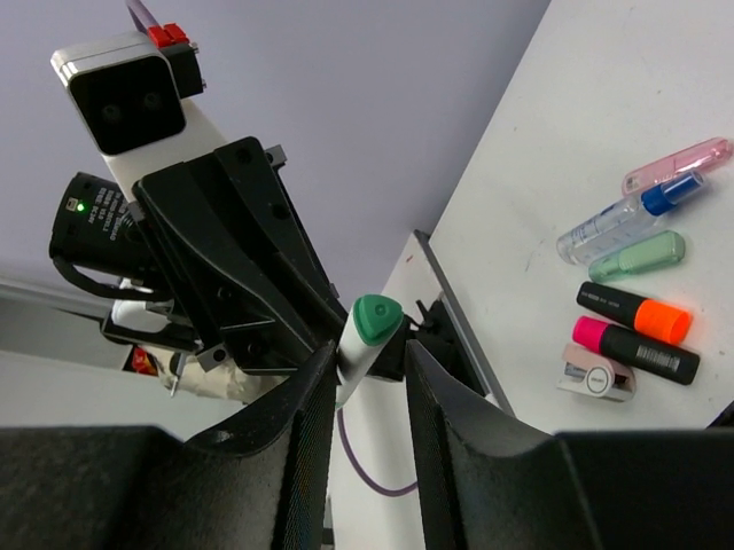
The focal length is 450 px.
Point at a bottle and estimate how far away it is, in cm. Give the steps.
Pixel: (625, 222)
Edge pixels: (559, 255), (705, 182)
Size in the image = √((705 - 559)² + (255 - 182)²) = 163 px
Physical size ≈ 13.3 cm
Depth = focal length × physical size / size in the image = 450 × 13.3 / 163 = 36.7 cm
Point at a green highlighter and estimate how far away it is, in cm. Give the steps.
Pixel: (661, 251)
Edge pixels: (591, 279), (684, 241)
Size in the image = √((684 - 591)² + (279 - 241)²) = 100 px
Physical size ≈ 8.3 cm
Depth = focal length × physical size / size in the image = 450 × 8.3 / 100 = 37.4 cm
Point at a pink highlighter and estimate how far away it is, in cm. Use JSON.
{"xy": [707, 155], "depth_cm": 33.3}
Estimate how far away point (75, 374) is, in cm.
260.5
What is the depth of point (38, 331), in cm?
267.2
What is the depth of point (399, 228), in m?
0.818
